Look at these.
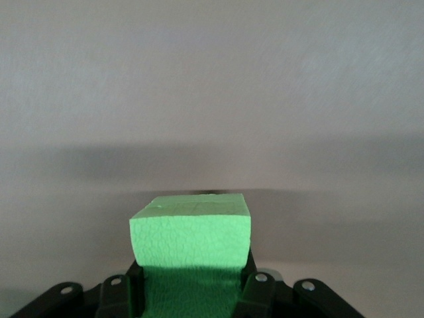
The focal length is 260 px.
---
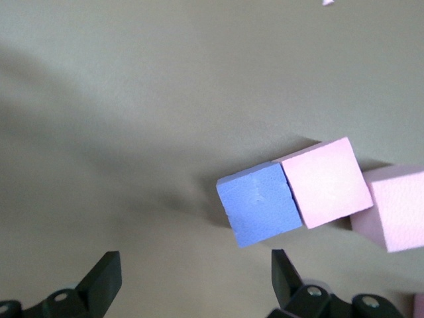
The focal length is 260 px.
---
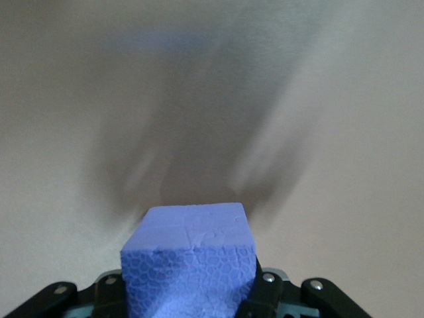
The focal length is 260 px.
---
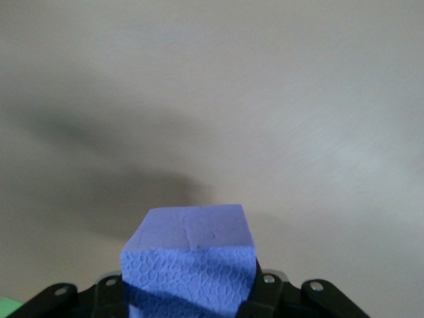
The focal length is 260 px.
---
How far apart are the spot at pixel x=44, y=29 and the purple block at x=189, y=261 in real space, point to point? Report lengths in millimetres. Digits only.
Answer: 233
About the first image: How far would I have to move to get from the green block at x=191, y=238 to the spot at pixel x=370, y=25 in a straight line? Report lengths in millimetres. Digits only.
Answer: 192
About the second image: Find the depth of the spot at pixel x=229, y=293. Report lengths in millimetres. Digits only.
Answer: 277
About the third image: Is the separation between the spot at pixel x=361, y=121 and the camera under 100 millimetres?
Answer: no
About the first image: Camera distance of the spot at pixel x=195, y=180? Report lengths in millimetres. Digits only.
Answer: 215
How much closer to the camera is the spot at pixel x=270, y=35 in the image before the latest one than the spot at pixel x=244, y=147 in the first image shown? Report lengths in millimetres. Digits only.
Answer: 40
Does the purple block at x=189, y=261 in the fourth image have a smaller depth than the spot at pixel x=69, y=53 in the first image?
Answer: yes
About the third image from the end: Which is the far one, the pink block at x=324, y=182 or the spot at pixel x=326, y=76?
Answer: spot at pixel x=326, y=76
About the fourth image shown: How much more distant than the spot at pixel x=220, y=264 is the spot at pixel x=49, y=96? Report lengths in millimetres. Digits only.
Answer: 117
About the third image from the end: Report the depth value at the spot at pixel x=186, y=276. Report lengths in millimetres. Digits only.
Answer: 280
